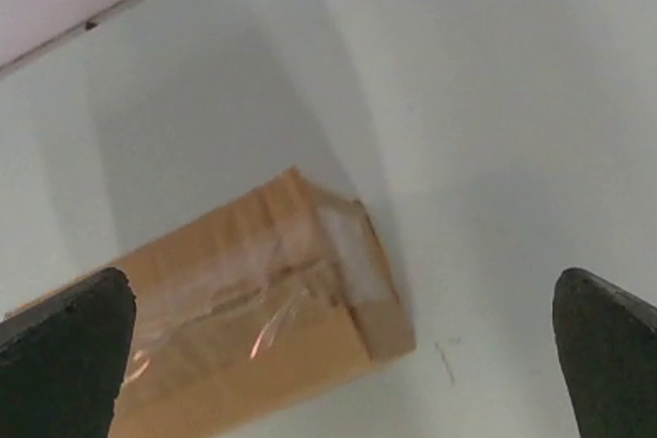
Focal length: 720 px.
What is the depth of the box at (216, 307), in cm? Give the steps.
True size ~ 9.5 cm
Edge pixels: (183, 228), (262, 416)
Size in pixels = sqrt((262 - 183)**2 + (416 - 228)**2) = 204 px
Distance from the camera = focal length * true size / size in pixels = 720 * 9.5 / 204 = 33.5 cm
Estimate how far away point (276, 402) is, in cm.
31.8
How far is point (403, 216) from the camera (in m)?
0.441
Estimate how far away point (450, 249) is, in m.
0.429
